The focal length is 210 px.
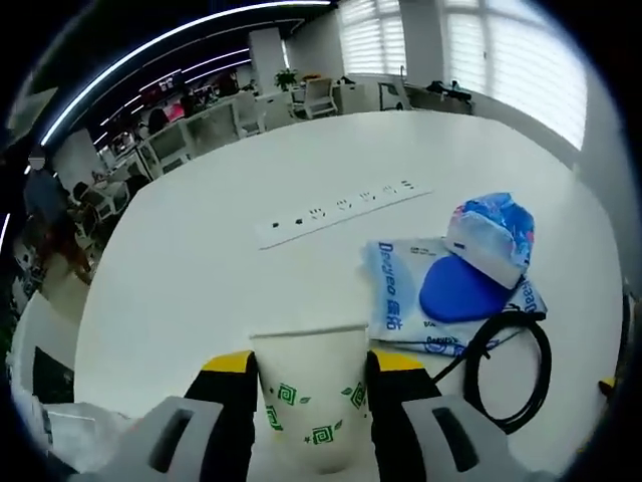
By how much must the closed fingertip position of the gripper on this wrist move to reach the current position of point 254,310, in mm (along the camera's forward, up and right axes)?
(90, -8, -64)

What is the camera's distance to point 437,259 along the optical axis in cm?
20.1

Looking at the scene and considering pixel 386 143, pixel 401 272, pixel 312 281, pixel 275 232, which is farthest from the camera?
pixel 386 143

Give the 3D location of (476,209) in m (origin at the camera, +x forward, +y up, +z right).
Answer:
(0.168, 0.047, 0.164)

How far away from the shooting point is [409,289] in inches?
7.39

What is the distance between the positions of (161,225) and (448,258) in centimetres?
51.6

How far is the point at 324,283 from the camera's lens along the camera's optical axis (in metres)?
0.226

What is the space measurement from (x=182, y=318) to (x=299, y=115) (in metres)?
2.943

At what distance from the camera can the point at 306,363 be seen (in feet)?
0.287

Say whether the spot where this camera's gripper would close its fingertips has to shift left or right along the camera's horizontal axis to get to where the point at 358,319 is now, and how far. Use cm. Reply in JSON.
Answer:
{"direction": "right", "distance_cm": 4.2}

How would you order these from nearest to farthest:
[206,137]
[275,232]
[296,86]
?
[275,232]
[206,137]
[296,86]

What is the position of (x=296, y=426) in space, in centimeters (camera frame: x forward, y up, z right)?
(8.5, -9.0, -1.1)

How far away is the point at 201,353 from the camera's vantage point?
185mm

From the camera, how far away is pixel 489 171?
360mm

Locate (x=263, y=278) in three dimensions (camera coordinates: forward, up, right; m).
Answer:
(0.241, -0.027, -0.062)

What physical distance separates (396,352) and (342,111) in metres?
3.124

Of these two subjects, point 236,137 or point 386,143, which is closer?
point 386,143

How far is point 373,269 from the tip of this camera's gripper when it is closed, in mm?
97

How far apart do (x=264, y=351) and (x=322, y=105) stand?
9.841 ft

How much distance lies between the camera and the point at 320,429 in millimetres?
83

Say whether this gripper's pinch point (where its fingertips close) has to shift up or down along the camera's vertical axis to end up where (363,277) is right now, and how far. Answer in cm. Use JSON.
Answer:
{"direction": "up", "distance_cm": 2.7}

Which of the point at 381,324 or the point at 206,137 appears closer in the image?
the point at 381,324

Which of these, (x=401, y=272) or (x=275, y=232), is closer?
(x=401, y=272)

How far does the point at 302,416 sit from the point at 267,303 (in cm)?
14.4

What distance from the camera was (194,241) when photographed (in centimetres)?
30.9

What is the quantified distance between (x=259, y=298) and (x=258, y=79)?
5674 millimetres

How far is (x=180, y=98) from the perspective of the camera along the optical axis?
1.826 m
